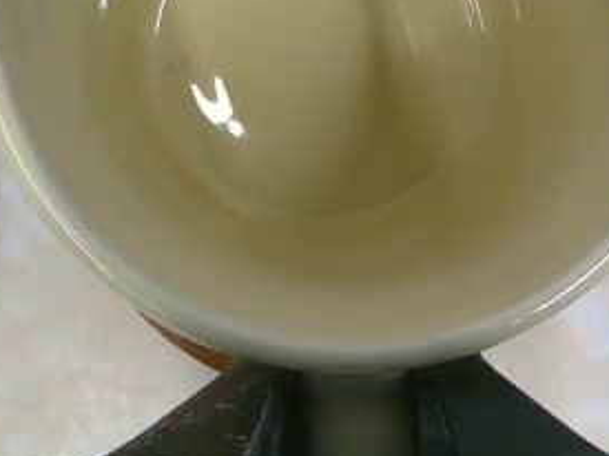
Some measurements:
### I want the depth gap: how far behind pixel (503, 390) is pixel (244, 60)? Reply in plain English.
Relative to pixel (503, 390), pixel (244, 60) is further back by 40 millimeters.

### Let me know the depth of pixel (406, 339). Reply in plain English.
The distance between the lens and pixel (406, 339) is 97 millimeters.

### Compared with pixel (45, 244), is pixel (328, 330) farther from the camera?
No.

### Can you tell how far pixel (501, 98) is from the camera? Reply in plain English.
From where the picture was taken, pixel (501, 98) is about 134 millimeters away.

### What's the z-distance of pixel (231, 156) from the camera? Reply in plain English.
Seen from the camera, pixel (231, 156) lies at a depth of 139 millimeters.

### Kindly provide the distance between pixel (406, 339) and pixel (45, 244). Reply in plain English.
Between pixel (406, 339) and pixel (45, 244), the distance is 122 millimeters.

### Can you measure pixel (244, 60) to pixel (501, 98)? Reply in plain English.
A straight line from pixel (244, 60) to pixel (501, 98) would be 41 millimeters long.

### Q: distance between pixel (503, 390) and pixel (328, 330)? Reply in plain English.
The actual distance between pixel (503, 390) and pixel (328, 330) is close to 21 millimeters.

